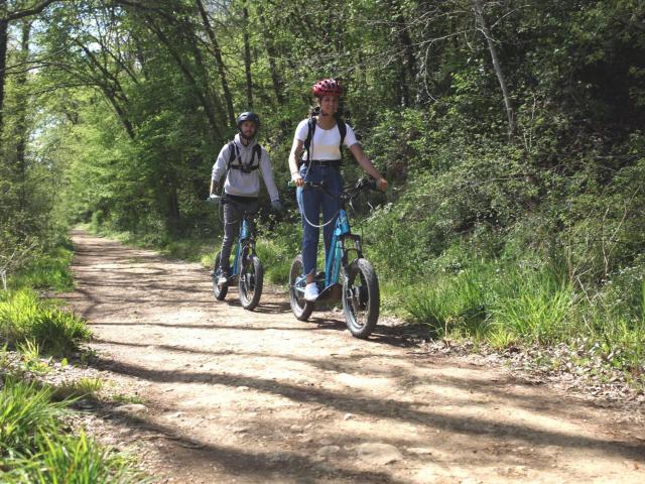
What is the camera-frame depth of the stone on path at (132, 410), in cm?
337.7
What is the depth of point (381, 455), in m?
2.71
